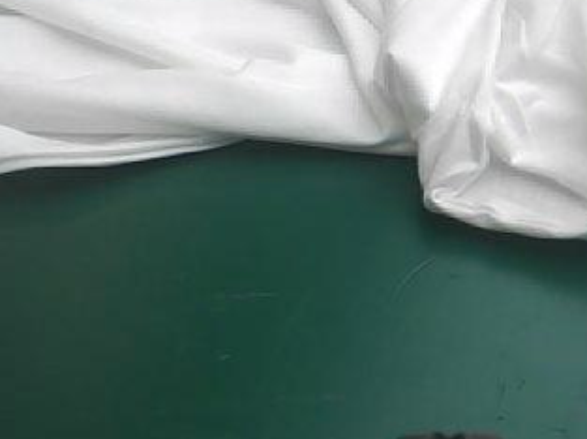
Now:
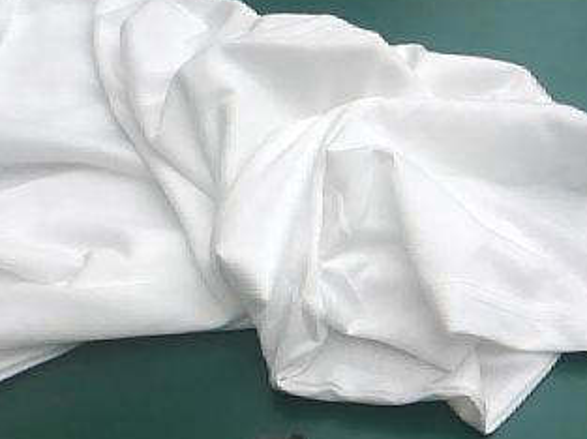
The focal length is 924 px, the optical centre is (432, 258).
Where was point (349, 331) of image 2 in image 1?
[513, 160]
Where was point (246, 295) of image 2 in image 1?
[411, 104]
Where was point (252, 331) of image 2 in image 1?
[406, 156]
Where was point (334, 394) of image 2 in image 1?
[491, 220]
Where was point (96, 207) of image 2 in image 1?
[260, 25]
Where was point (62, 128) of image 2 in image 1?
out of view
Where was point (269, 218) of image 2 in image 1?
[445, 31]
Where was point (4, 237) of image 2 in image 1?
[167, 35]
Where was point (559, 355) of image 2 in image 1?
out of view
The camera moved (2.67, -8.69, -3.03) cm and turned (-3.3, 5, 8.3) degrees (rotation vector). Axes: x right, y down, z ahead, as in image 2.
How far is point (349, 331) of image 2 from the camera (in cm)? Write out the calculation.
Match in image 1: (513, 160)
Lens distortion: small
Corrected for the turn = (513, 160) rotated by (3.3, -5, -8.3) degrees = (414, 101)
Parallax in y = 101 - 331 = -230 px
Pixels from centre = 101 - 258 = -157 px
Depth = (focal length * move down - pixels from centre * move ahead) / parallax = (924 * (-8.69) - (-157) * (-3.03)) / (-230) = (-8029.56 - 475.71) / (-230) = -8505.27 / (-230) = 37.0 cm
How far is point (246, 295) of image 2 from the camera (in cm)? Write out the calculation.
Match in image 1: (411, 104)
Lens distortion: small
Corrected for the turn = (411, 104) rotated by (3.3, -5, -8.3) degrees = (303, 58)
Parallax in y = 58 - 295 = -237 px
Pixels from centre = 58 - 258 = -200 px
Depth = (focal length * move down - pixels from centre * move ahead) / parallax = (924 * (-8.69) - (-200) * (-3.03)) / (-237) = (-8029.56 - 606) / (-237) = -8635.56 / (-237) = 36.4 cm
